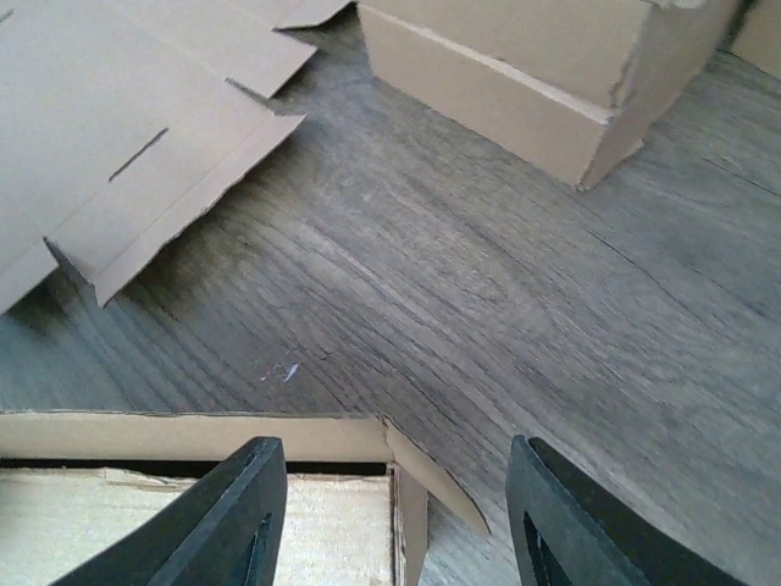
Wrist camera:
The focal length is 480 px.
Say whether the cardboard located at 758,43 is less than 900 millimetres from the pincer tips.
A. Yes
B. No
A. Yes
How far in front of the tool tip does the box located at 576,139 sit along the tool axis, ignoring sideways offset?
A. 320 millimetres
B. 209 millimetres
B. 209 millimetres
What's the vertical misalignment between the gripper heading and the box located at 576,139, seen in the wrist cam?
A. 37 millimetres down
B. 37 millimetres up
B. 37 millimetres up
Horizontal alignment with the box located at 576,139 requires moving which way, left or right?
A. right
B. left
A. right
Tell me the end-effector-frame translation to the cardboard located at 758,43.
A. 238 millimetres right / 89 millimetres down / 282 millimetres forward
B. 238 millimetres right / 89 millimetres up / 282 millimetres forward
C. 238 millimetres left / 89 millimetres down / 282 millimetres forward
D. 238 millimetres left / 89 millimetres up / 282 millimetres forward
B. 238 millimetres right / 89 millimetres up / 282 millimetres forward
